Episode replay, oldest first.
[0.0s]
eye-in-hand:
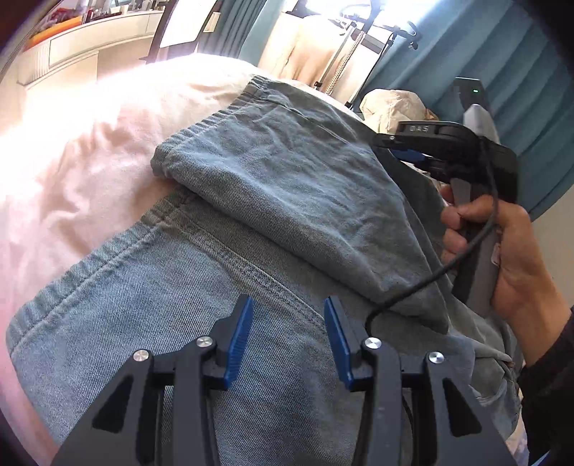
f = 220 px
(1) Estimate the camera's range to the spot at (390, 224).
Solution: 17.9 cm.
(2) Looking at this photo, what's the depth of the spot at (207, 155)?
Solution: 14.5 cm.
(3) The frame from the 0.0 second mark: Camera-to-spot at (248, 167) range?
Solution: 15.8 cm.
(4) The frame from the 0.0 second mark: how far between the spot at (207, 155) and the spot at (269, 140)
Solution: 6.6 cm.
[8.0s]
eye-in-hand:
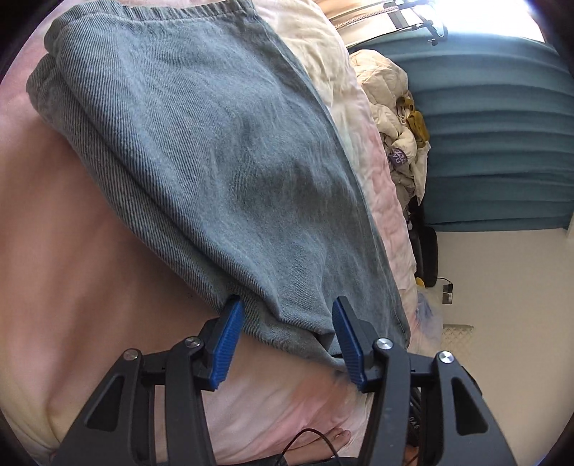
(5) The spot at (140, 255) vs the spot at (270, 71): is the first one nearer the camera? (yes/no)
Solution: Yes.
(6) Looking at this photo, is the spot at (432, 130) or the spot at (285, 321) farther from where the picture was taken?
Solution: The spot at (432, 130).
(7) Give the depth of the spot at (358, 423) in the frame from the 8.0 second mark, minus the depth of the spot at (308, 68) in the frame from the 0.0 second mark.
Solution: -42.3 cm.
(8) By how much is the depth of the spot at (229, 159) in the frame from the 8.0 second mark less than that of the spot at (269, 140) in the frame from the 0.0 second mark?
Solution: 7.4 cm.
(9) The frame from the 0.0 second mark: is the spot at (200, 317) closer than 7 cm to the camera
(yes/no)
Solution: No.
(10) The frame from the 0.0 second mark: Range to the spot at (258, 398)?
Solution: 9.2 cm.
